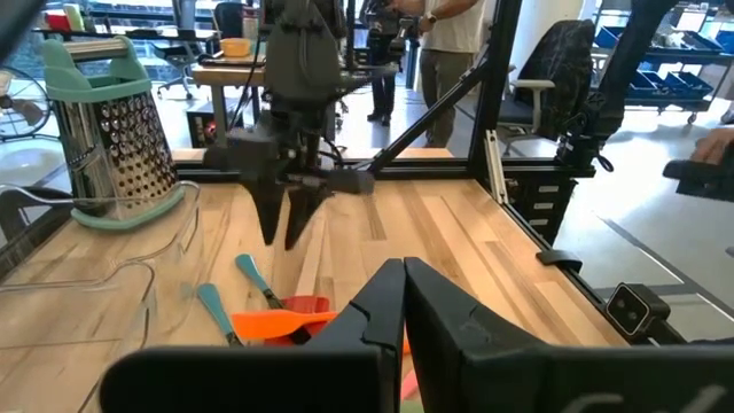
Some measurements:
depth of the point at (107, 301) (centimeters)	42.1
depth of the point at (497, 283) (centimeters)	48.3
depth of the point at (500, 285) (centimeters)	48.1
depth of the point at (276, 199) (centimeters)	40.0
depth of the point at (649, 305) (centimeters)	38.3
depth of the point at (69, 108) (centimeters)	46.4
depth of the point at (21, 88) (centimeters)	288.2
